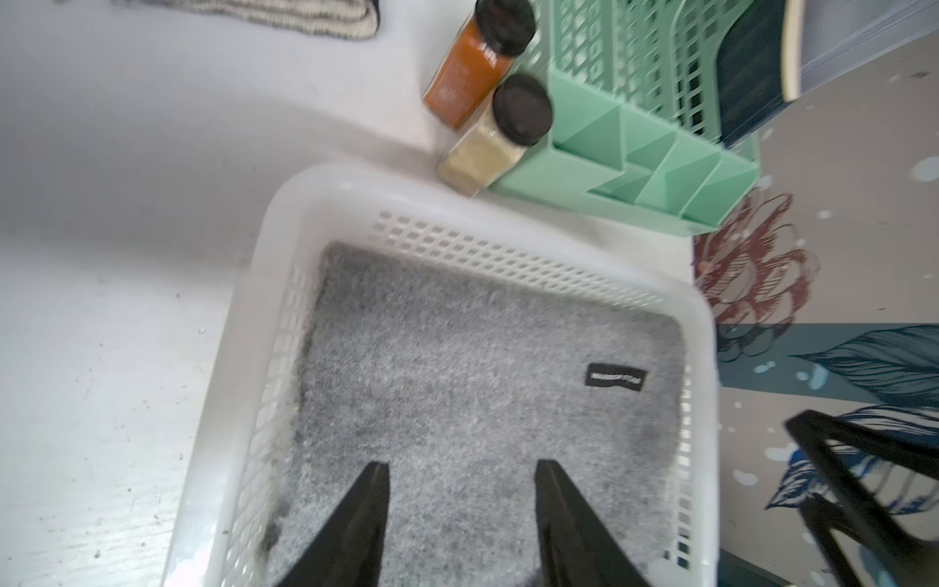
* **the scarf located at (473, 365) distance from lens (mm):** 227
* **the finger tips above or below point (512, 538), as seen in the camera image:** above
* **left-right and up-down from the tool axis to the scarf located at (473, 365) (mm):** 6 right, 60 down
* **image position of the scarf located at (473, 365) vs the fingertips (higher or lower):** higher
